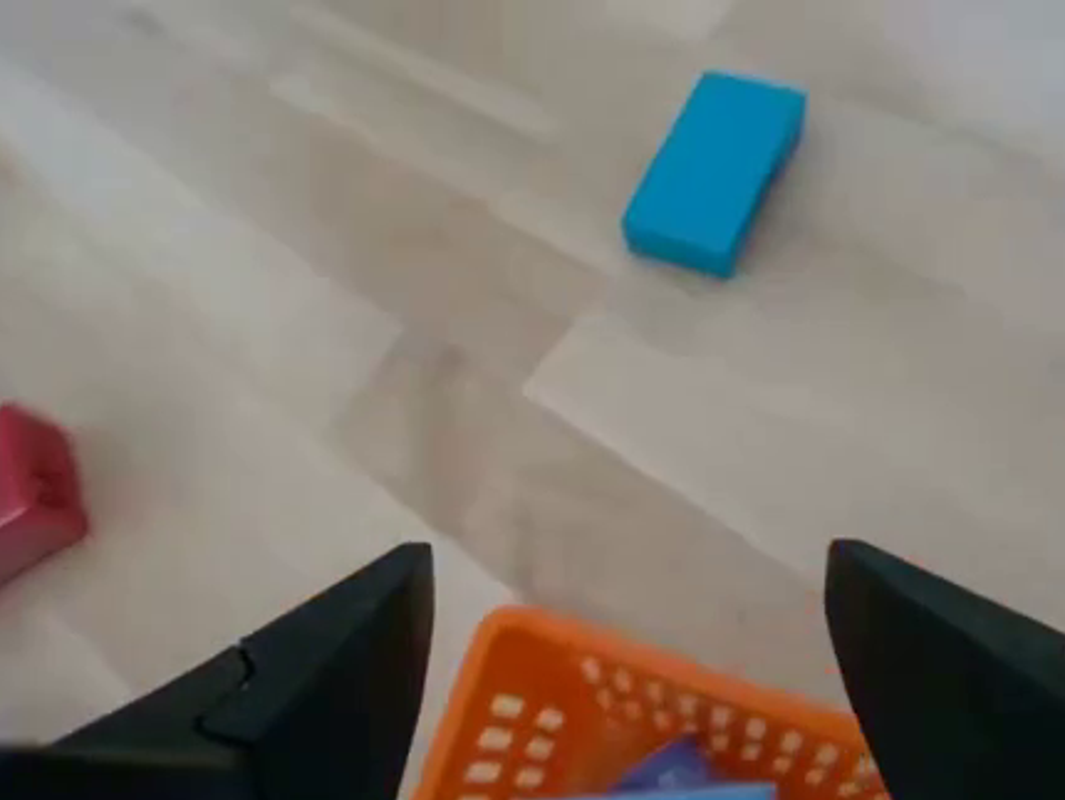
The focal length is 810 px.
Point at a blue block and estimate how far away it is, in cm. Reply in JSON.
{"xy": [729, 144], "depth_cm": 24.1}
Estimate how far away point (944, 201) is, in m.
0.235
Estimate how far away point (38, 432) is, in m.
0.264
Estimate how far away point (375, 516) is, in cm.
24.1
